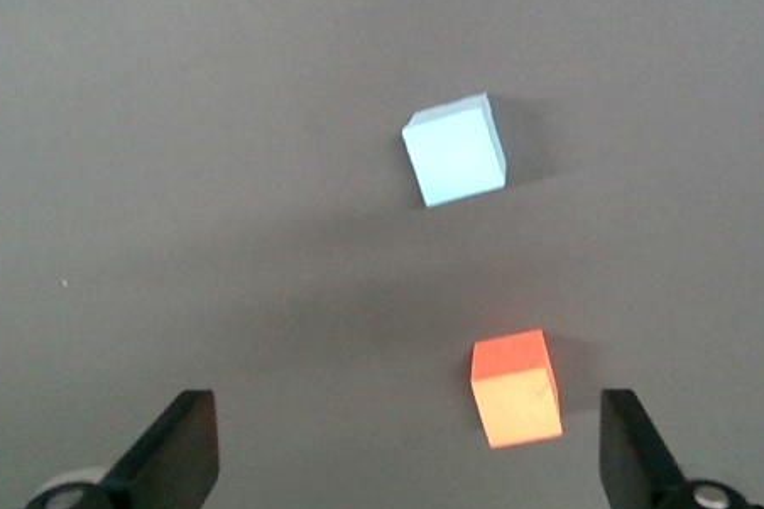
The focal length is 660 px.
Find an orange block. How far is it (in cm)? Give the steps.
Location: (514, 389)
Edges: (503, 336), (526, 442)
Size in pixels = sqrt((526 - 503)^2 + (442 - 336)^2) = 108 px
True size: about 8.6 cm
Distance = focal length * true size / size in pixels = 660 * 8.6 / 108 = 52.6 cm
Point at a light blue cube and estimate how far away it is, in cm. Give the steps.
Location: (452, 141)
Edges: (411, 162), (498, 139)
Size in pixels = sqrt((498 - 411)^2 + (162 - 139)^2) = 90 px
True size: about 6.3 cm
Distance = focal length * true size / size in pixels = 660 * 6.3 / 90 = 46.2 cm
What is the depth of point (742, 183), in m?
0.509
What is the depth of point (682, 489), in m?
0.111
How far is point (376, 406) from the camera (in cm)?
59.9
